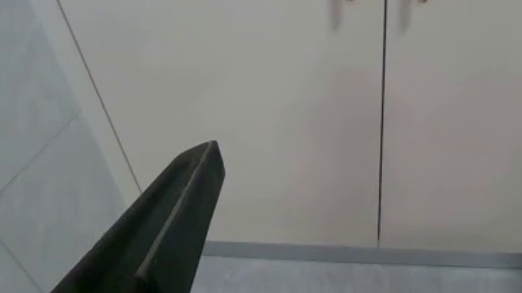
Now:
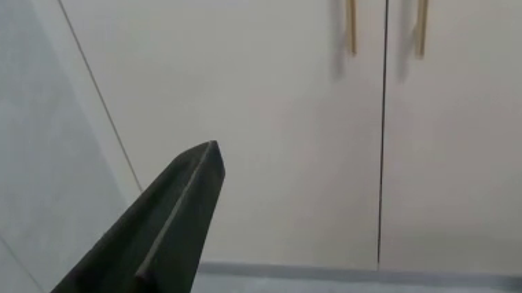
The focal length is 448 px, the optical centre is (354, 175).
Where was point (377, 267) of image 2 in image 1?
[377, 244]
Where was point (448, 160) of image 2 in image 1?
[453, 123]
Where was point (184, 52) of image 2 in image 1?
[170, 3]
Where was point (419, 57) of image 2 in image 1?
[422, 2]
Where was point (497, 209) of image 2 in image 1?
[505, 178]
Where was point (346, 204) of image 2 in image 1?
[345, 174]
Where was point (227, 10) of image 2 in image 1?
out of view
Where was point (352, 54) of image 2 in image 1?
[350, 1]
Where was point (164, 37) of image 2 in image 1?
out of view
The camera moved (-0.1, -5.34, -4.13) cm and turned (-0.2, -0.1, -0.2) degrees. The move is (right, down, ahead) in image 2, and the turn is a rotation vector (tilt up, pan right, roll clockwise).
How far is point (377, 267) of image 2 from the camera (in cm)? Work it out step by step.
In image 1: (377, 244)
Lens distortion: small
Corrected for the turn = (377, 244) rotated by (0.2, 0.1, 0.2) degrees = (378, 242)
Shift in y = 242 - 267 = -25 px
Pixels from centre = 242 - 175 = 67 px
Depth = (focal length * move down - pixels from centre * move ahead) / shift = (448 * (-5.34) - 67 * (-4.13)) / (-25) = (-2392.32 - (-276.71)) / (-25) = -2115.61 / (-25) = 84.6 cm
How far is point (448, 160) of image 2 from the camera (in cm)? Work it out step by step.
In image 1: (453, 123)
Lens distortion: small
Corrected for the turn = (453, 123) rotated by (0.2, 0.1, 0.2) degrees = (454, 122)
Shift in y = 122 - 160 = -38 px
Pixels from centre = 122 - 175 = -53 px
Depth = (focal length * move down - pixels from centre * move ahead) / shift = (448 * (-5.34) - (-53) * (-4.13)) / (-38) = (-2392.32 - 218.89) / (-38) = -2611.21 / (-38) = 68.7 cm
